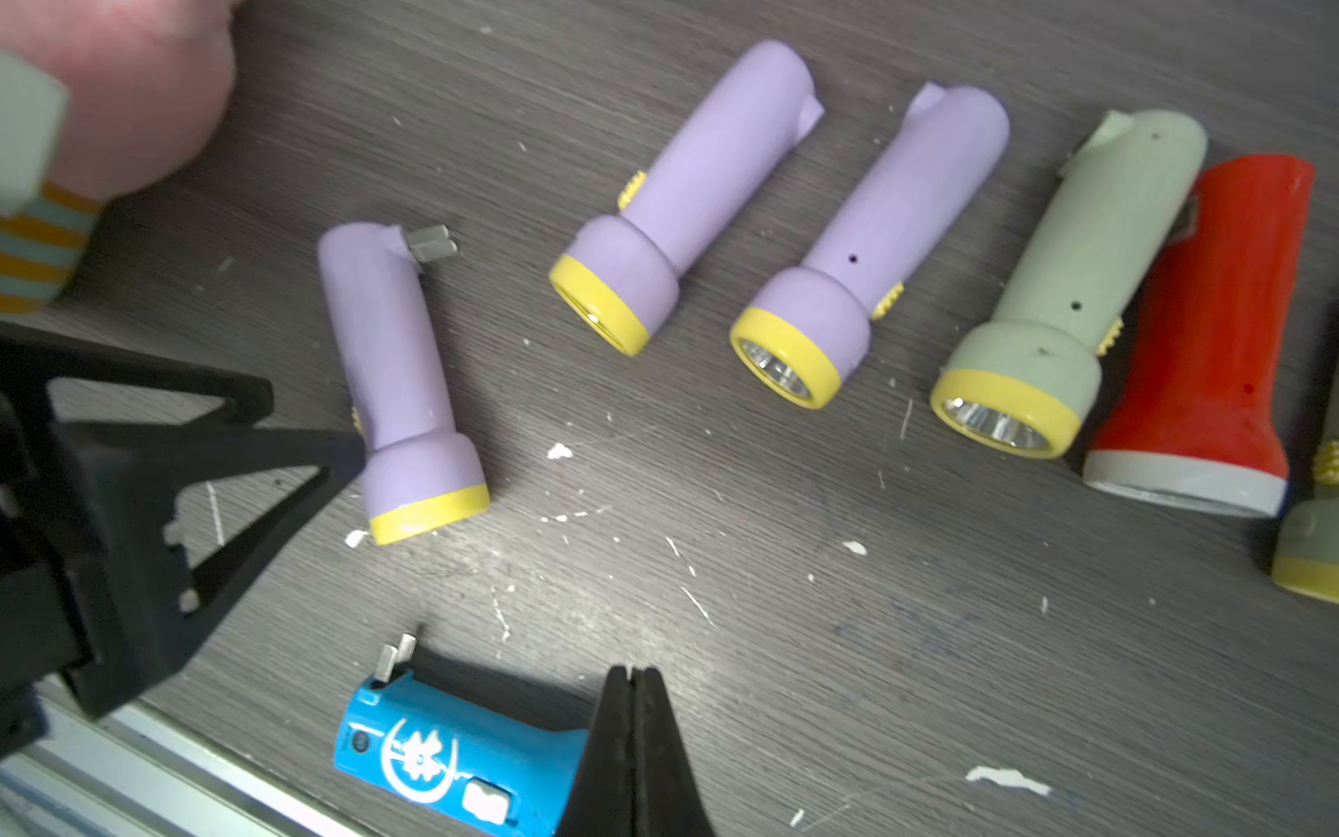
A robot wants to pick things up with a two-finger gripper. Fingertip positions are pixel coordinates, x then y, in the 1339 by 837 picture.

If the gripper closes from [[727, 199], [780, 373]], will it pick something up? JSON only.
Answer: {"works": false, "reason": "finger_hits_object"}

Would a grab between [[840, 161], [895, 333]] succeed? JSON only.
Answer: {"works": true}

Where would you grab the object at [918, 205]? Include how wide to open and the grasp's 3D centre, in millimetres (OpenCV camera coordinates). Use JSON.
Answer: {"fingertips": [[801, 216], [912, 304]], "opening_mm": 57, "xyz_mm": [87, -62, 193]}

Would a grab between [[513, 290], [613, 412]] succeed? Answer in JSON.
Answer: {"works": false, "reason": "misses"}

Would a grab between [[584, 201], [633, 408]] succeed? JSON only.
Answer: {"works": true}

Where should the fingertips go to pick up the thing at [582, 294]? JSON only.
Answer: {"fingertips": [[633, 168], [743, 262]]}

